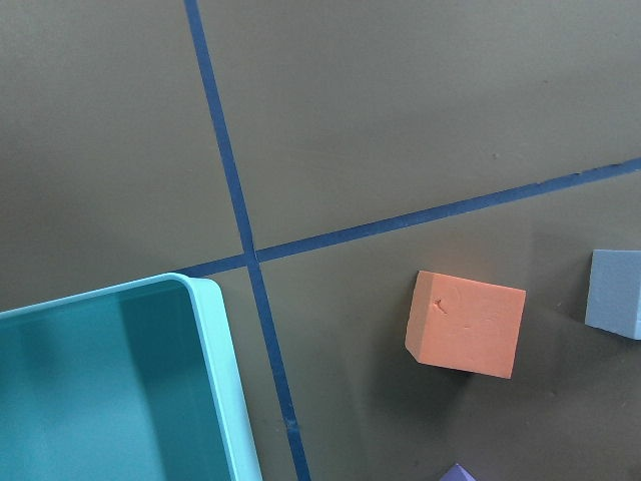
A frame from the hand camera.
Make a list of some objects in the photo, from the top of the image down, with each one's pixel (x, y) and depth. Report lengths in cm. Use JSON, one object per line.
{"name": "light blue cube", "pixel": [614, 300], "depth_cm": 33.4}
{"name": "orange cube", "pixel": [454, 323], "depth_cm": 30.8}
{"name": "teal plastic bin", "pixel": [139, 380], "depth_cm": 36.3}

